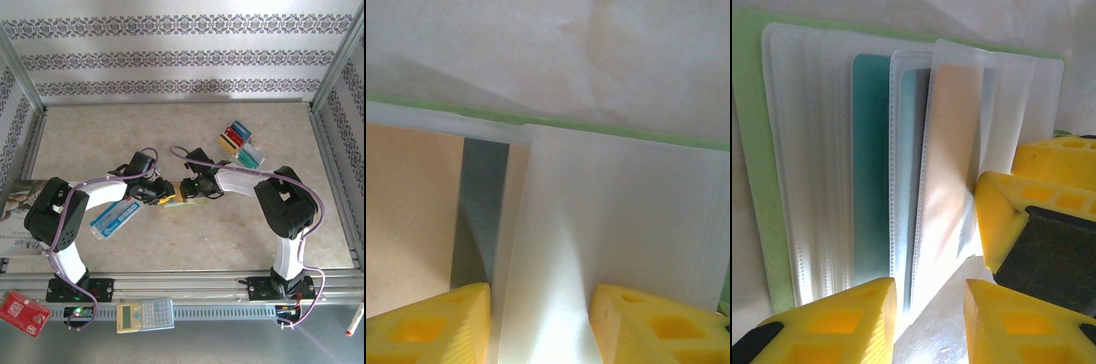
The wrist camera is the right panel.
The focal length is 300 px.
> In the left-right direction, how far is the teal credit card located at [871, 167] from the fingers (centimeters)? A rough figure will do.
2 centimeters left
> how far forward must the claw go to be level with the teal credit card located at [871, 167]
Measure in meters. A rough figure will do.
about 0.02 meters
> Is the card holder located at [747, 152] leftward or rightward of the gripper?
left
